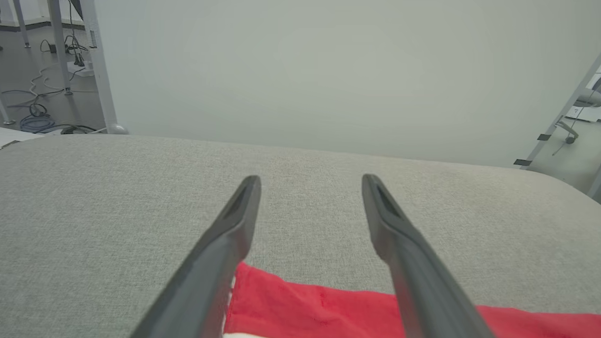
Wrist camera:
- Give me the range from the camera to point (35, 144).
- Its depth is about 35.3 cm.
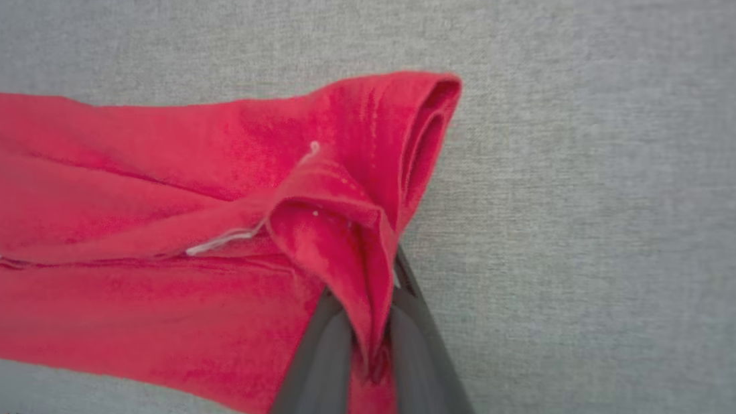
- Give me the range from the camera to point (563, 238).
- Its depth is about 12.2 cm.
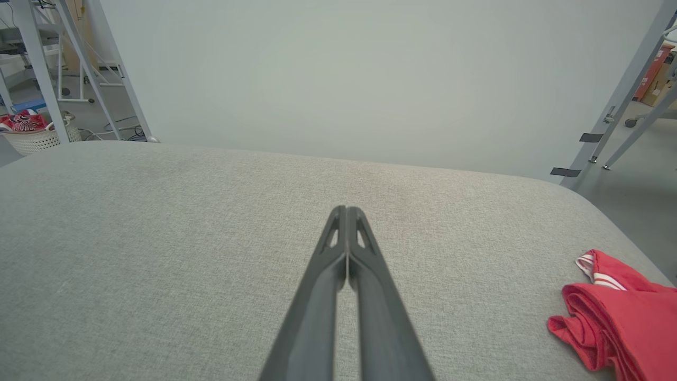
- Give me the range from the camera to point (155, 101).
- Its depth is about 74.3 cm.
